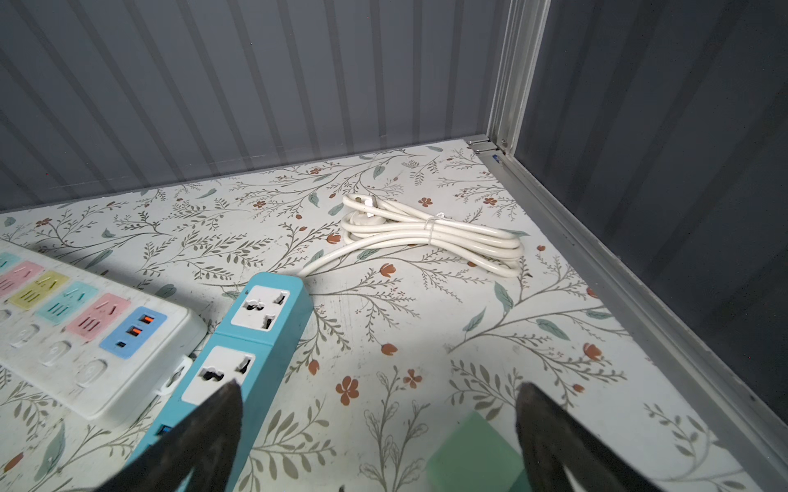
Operator: how much to nudge the hand left or right for the narrow blue power strip at <247, 352>
Robot: Just about 8.6 cm left.
Operator: How far is the narrow blue power strip at <247, 352> from me, looking through this camera?
Robot: Depth: 18.5 cm.
